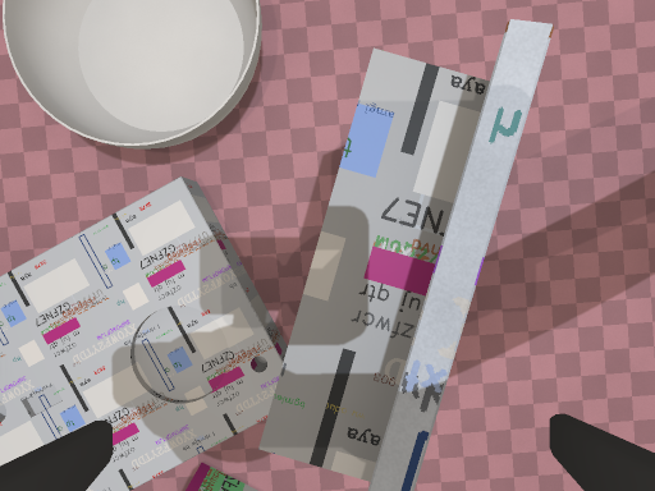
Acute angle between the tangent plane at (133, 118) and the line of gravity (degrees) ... 89
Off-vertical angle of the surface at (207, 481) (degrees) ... 0
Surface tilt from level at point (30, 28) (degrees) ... 77
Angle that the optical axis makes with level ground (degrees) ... 88
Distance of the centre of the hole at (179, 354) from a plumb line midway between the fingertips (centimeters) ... 8
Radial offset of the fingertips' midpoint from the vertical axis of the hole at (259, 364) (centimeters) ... 4
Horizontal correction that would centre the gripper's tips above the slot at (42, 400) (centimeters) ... 15
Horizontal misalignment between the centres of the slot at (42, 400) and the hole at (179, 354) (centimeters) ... 7
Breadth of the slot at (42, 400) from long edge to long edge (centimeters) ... 1
